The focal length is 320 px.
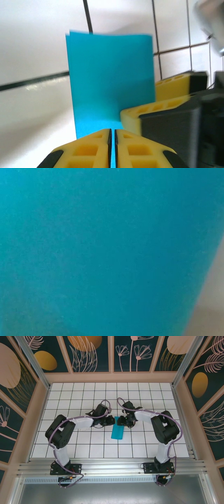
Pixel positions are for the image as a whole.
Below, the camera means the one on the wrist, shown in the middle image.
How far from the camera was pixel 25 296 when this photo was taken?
81 mm

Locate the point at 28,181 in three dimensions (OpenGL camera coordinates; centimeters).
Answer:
(-1.9, 1.6, -7.2)

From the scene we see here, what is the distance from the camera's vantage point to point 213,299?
76 mm

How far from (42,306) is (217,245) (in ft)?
0.137

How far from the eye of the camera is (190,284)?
0.219 feet

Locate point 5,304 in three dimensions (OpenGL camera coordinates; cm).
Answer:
(-2.9, -1.4, -8.5)

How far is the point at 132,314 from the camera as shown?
0.221 ft

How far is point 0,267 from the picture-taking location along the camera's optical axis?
0.083m

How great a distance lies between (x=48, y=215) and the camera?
0.235 feet

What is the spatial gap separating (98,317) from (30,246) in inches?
0.93

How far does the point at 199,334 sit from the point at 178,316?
1.3 centimetres

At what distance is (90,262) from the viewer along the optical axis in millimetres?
68

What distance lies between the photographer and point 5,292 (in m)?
0.084

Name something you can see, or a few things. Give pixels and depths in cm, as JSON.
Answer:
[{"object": "sheet", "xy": [72, 236], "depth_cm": 6.9}]
